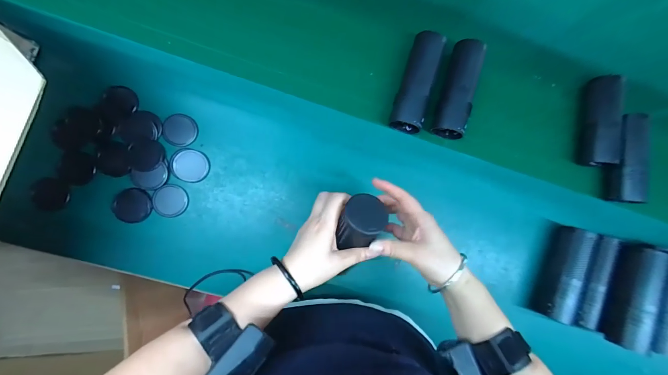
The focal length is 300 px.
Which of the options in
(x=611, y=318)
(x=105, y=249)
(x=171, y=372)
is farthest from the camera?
(x=611, y=318)

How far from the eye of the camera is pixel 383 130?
523 millimetres

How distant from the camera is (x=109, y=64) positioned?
469 millimetres

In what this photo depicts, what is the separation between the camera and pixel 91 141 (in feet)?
1.51

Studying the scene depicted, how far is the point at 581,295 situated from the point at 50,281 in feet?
4.65

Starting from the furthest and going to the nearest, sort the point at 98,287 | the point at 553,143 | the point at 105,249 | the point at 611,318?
the point at 98,287 → the point at 553,143 → the point at 611,318 → the point at 105,249

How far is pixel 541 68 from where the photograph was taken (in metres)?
0.59

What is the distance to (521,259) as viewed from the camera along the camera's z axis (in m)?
0.56

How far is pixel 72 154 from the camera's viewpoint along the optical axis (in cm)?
46.1

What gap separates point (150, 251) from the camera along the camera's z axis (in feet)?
1.53

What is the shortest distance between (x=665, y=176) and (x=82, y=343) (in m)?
1.86

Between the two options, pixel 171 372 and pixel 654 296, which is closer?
pixel 171 372

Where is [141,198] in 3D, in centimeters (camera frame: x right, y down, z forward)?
(-30.0, 1.8, 46.6)

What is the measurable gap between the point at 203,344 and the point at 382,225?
0.727 feet

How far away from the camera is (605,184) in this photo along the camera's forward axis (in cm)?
57.5

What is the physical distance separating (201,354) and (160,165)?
30.5 centimetres

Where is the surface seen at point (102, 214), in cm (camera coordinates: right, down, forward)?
(-35.2, 4.1, 45.5)

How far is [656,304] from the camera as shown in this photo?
474 millimetres

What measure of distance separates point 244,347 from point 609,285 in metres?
0.59

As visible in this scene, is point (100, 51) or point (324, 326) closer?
point (324, 326)

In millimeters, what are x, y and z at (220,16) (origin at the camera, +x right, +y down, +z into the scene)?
(-339, -513, 896)

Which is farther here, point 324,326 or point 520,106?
point 520,106

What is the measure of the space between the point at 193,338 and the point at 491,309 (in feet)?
1.02
